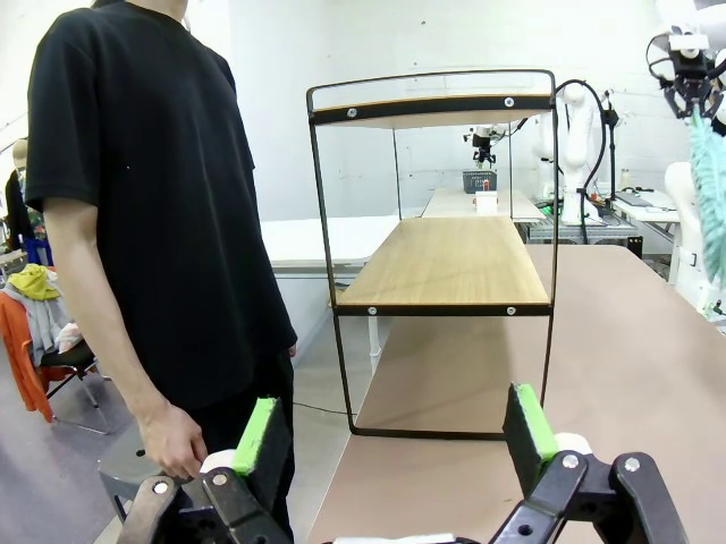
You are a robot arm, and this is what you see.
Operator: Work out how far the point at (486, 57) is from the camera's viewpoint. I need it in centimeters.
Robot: Depth: 298.1 cm.
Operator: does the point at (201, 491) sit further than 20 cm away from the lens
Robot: No.
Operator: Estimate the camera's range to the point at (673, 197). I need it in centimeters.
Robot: Roughly 84.3 cm.
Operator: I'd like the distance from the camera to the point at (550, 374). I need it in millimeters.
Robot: I'd say 502 mm.
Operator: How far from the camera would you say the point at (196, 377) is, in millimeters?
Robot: Roughly 504 mm from the viewpoint.
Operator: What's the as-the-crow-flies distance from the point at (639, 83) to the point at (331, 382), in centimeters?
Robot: The distance is about 346.4 cm.
